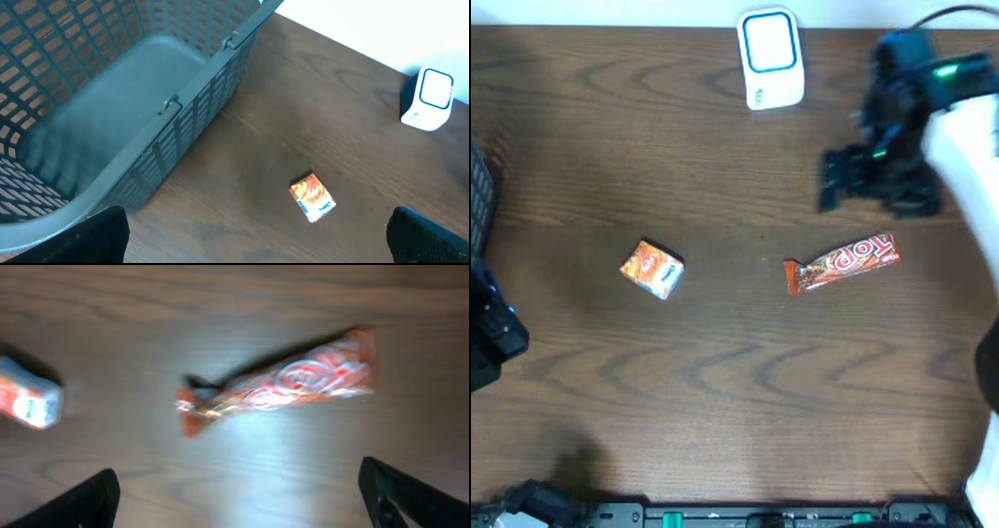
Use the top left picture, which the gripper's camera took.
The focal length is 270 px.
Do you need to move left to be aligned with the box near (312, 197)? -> no
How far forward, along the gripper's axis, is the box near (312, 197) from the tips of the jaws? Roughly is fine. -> 12 inches
